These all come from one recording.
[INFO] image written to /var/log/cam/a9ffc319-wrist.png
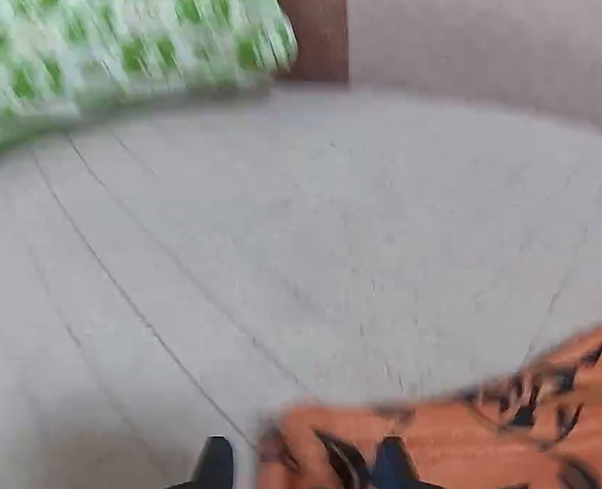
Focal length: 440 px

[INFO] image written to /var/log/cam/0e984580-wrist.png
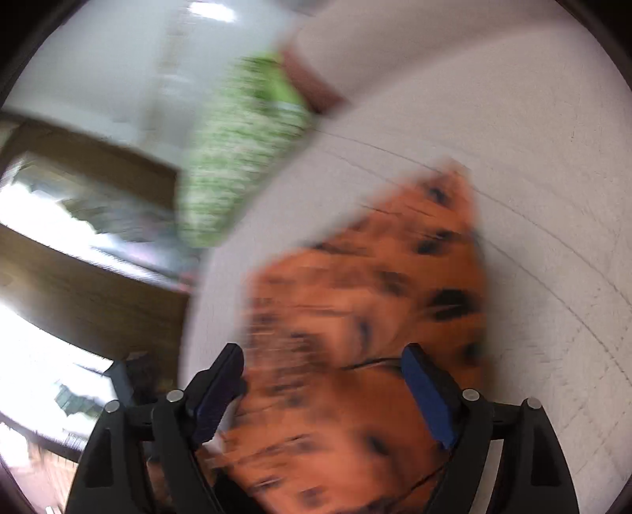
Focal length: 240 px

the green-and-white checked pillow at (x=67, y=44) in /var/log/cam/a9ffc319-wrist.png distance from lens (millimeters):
307
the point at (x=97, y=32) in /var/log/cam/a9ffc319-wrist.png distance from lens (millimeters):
310
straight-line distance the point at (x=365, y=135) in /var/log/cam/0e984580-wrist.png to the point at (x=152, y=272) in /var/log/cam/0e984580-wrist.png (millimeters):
1005
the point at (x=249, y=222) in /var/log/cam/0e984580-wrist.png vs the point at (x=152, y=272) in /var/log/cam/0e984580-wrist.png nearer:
point at (x=249, y=222) in /var/log/cam/0e984580-wrist.png
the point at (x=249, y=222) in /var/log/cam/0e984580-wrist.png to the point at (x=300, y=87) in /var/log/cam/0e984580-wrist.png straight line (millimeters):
318
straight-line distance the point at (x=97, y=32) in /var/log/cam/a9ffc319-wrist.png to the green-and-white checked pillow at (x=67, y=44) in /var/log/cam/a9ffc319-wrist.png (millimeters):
27
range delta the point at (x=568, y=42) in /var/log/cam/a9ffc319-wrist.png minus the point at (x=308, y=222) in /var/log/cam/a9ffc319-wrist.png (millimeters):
186
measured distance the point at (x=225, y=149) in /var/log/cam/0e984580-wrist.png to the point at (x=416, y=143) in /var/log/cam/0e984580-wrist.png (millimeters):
405
